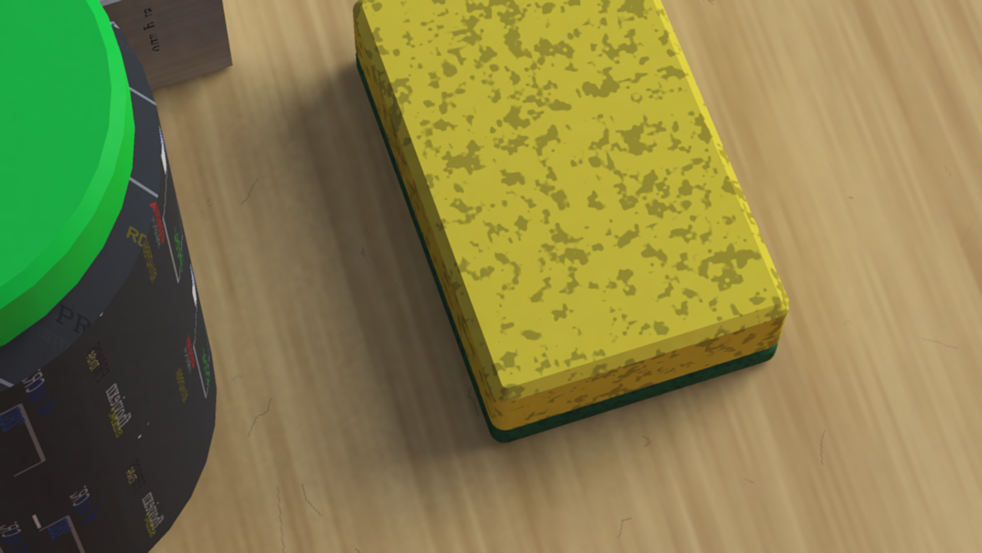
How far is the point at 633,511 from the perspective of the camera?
482 millimetres

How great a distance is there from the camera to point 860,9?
53.0 centimetres

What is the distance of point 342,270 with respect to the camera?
0.502 meters

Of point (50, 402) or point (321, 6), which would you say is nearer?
point (50, 402)

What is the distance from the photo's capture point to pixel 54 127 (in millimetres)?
371

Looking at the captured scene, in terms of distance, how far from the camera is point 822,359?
0.496 m

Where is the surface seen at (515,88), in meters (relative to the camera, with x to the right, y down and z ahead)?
(0.005, -0.038, 0.492)

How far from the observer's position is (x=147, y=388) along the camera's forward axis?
1.372 ft

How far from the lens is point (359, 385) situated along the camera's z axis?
0.492 meters

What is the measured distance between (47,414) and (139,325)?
0.021 meters

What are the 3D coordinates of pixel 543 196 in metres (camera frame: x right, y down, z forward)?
(0.010, -0.016, 0.482)

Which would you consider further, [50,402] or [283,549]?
[283,549]

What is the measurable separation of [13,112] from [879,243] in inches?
8.05

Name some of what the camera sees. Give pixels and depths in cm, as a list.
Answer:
- sponge [568,202]: 48.2 cm

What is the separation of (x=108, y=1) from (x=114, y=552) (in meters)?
0.109

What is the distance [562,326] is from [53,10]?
5.22 inches

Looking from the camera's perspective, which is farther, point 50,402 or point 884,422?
point 884,422

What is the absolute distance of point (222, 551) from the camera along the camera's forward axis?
47.7 centimetres
